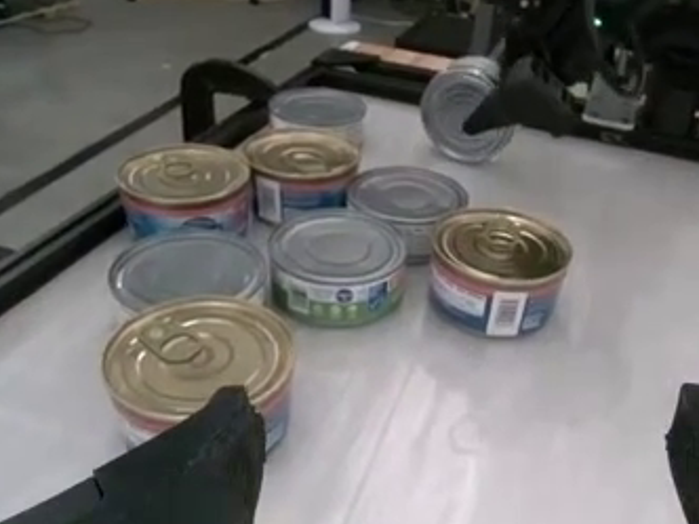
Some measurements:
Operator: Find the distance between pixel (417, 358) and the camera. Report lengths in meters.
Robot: 0.392 m
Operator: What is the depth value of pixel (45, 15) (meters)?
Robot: 3.859 m
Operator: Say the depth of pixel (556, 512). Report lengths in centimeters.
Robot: 30.3 cm
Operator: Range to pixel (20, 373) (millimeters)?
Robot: 367 mm
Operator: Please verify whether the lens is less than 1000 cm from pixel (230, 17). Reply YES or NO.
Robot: YES
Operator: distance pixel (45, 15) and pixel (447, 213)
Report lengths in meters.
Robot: 3.999 m
